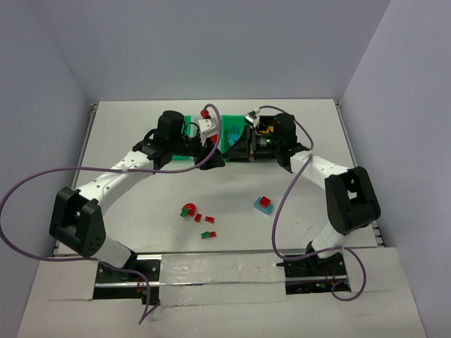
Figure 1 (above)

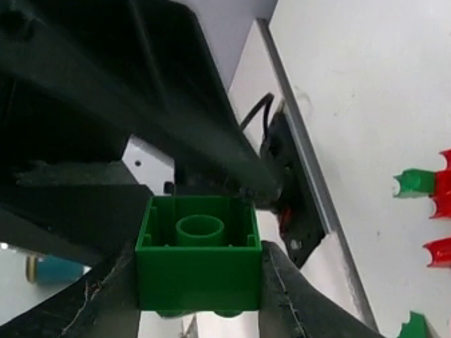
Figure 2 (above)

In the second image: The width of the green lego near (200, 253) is 0.031 metres.
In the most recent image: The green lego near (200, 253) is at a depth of 0.130 metres.
